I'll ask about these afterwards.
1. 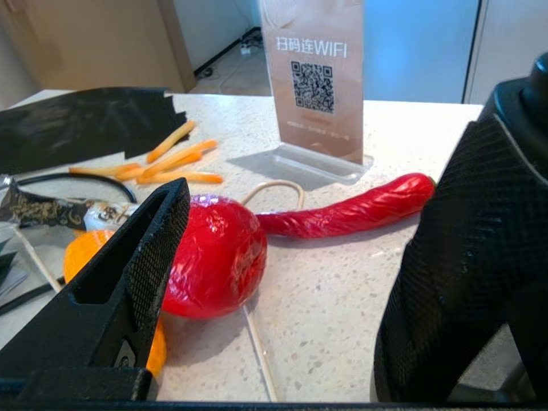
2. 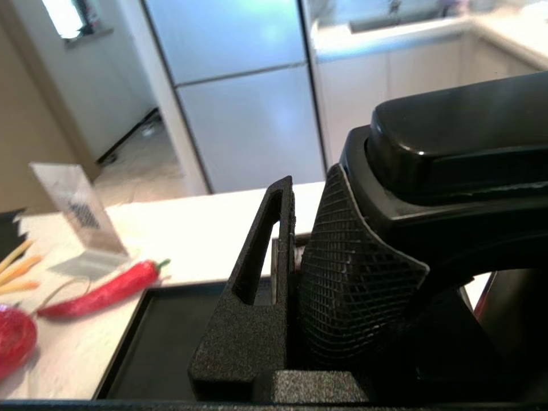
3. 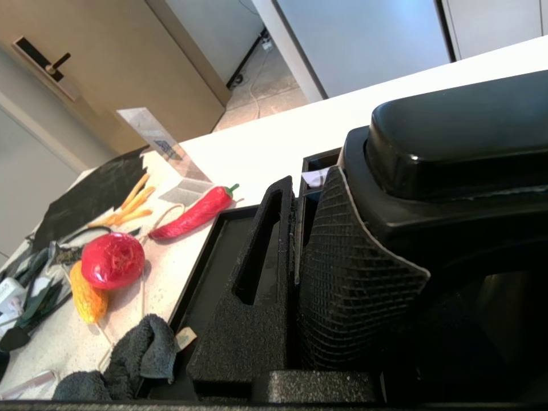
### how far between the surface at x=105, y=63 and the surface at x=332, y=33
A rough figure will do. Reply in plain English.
They're about 145cm apart.

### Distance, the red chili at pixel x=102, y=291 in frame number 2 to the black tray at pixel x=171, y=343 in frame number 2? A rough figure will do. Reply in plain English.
Close to 13cm.

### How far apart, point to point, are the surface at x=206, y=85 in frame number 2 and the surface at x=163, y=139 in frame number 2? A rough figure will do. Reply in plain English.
Straight line: 180cm.

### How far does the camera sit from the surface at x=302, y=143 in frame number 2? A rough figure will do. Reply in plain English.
186cm, roughly.

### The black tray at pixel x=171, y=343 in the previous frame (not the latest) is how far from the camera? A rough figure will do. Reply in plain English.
Depth: 41cm.

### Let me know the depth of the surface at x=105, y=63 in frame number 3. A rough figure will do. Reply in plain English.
Depth: 233cm.

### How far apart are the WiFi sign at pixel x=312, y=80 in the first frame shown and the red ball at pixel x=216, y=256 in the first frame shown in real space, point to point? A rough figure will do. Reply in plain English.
That's roughly 20cm.

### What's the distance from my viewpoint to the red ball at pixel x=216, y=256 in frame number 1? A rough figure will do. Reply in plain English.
21cm.

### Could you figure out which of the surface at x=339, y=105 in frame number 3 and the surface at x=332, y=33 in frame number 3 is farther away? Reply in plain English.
The surface at x=332, y=33 in frame number 3 is more distant.

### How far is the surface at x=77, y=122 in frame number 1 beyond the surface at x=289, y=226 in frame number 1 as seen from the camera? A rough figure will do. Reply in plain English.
I'd say 25cm.

